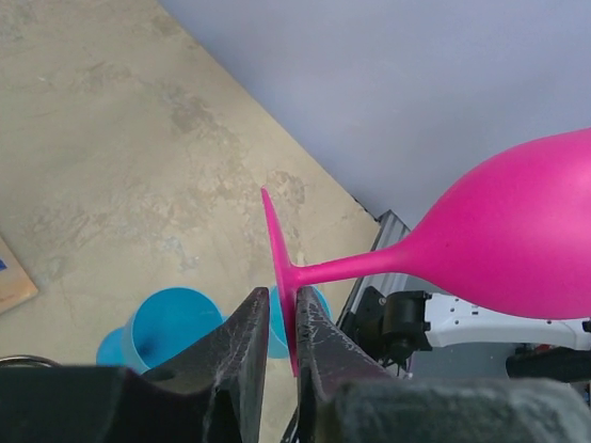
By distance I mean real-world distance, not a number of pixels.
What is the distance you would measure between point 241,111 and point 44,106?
31.6 cm

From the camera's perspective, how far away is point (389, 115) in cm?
73.4

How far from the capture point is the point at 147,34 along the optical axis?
705 millimetres

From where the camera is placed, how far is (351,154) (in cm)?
81.7

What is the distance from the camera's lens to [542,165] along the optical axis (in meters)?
0.156

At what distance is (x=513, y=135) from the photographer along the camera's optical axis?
0.665 m

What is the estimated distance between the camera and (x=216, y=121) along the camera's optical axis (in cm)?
71.3

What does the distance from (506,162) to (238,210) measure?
0.527 m

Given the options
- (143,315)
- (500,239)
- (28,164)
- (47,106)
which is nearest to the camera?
(500,239)

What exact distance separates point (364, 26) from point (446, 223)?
1.910 feet

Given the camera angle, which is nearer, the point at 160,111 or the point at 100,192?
the point at 100,192

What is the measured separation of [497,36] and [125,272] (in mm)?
606

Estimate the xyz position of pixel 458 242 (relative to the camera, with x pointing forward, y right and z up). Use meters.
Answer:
(0.161, 0.064, -0.008)

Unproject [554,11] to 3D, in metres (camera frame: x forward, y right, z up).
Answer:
(0.541, 0.345, 0.280)

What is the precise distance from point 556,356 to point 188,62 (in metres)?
0.871

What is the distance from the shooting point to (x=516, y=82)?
61.3 centimetres

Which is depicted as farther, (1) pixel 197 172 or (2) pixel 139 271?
(1) pixel 197 172

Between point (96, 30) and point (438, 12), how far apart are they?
522 millimetres

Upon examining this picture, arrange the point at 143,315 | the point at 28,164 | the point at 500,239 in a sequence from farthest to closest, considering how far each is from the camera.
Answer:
1. the point at 28,164
2. the point at 143,315
3. the point at 500,239

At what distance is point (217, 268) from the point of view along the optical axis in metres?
0.600

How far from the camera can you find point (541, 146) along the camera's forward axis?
6.47 inches

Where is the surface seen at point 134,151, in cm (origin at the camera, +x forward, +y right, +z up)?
(60.1, -23.1, 10.1)
